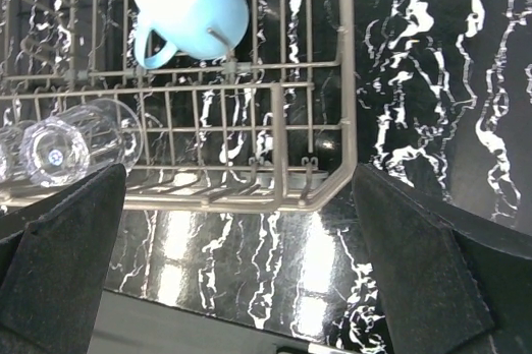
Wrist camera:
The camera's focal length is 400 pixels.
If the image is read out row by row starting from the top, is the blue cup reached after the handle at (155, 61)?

no

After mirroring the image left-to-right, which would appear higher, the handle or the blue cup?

the blue cup

